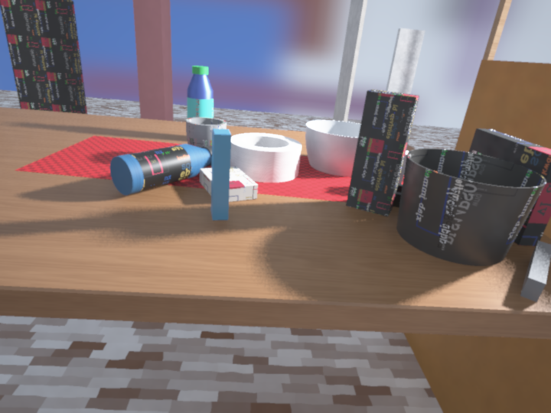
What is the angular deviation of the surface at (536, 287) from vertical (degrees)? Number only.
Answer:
0
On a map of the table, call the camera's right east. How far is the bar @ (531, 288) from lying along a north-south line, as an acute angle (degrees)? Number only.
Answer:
37
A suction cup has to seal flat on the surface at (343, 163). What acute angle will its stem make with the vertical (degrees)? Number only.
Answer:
74
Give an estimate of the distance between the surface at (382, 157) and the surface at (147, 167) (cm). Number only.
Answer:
28.8
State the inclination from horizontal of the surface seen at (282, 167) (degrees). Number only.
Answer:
90
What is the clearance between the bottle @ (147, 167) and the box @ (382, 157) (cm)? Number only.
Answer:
20.5
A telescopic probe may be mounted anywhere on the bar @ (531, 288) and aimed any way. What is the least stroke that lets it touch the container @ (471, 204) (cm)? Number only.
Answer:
2.0
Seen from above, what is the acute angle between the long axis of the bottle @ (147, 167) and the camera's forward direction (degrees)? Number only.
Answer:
35
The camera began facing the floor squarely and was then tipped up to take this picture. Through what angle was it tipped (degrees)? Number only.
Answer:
66
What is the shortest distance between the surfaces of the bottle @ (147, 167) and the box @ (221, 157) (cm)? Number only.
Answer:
8.4
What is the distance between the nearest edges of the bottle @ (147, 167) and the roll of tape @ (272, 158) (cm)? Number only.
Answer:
2.0
